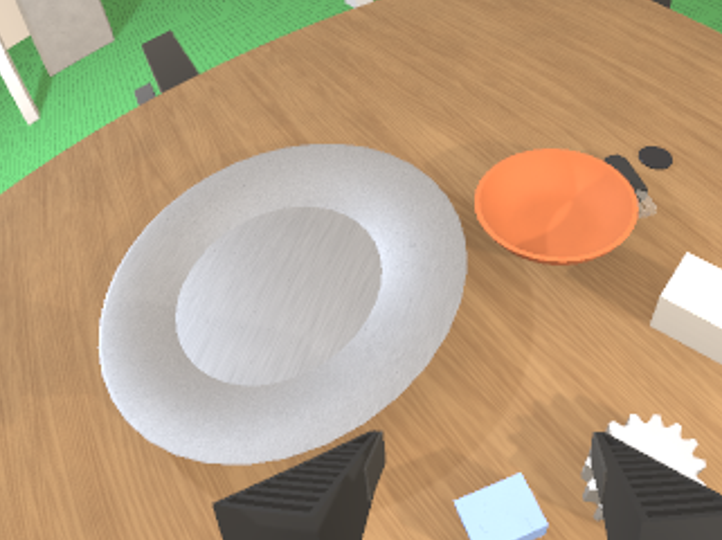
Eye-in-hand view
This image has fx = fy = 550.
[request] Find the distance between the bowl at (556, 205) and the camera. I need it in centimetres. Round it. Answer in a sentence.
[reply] The distance from the camera to the bowl at (556, 205) is 31 cm.
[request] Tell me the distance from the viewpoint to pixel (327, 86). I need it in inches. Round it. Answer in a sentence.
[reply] Measured from the camera, pixel (327, 86) is 18 in away.
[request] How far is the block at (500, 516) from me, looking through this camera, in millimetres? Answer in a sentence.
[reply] The z-distance from the camera to the block at (500, 516) is 193 mm.
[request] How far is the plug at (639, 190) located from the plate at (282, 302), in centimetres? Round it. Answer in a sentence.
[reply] Between the plug at (639, 190) and the plate at (282, 302), the distance is 22 cm.
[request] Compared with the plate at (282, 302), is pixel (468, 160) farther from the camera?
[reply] yes
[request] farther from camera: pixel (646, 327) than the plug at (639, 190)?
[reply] no
